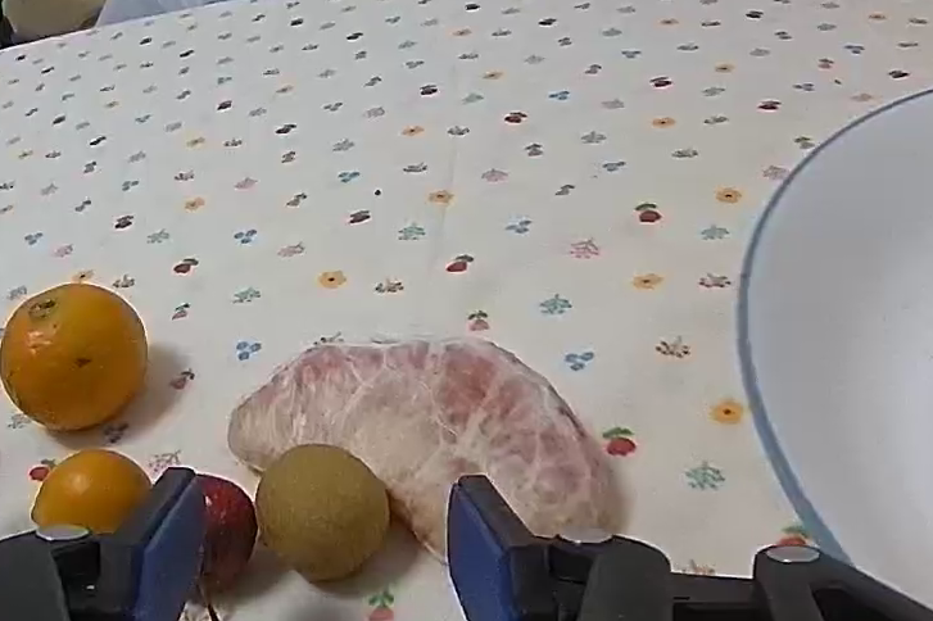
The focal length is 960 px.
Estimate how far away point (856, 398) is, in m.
0.168
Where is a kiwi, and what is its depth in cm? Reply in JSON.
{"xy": [321, 506], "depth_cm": 18.1}
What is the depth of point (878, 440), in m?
0.163
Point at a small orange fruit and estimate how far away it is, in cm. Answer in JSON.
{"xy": [72, 356], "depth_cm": 23.0}
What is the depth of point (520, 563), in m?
0.099
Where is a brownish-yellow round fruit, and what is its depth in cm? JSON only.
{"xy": [93, 489], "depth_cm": 19.8}
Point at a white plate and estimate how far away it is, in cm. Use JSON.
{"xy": [927, 268], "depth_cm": 19.2}
